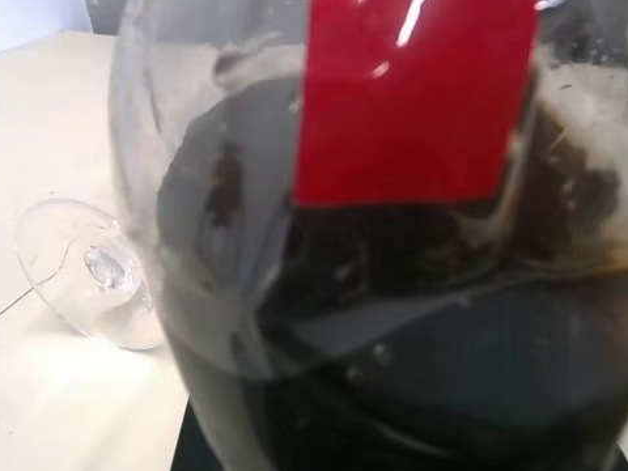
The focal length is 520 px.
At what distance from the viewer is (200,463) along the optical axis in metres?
0.066

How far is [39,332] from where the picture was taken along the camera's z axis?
23.0 centimetres

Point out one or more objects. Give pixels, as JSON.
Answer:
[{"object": "wine glass", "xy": [87, 285]}, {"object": "drink", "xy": [452, 403]}]

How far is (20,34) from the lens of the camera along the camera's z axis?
645mm

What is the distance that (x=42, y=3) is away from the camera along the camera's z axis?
0.656 meters

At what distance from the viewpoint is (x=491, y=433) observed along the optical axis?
0.328 ft

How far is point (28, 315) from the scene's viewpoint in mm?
239

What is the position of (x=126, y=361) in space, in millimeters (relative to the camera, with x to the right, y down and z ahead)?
(-77, 52, 215)

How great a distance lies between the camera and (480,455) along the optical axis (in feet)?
0.260

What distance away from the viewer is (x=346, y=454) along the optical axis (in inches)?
3.22
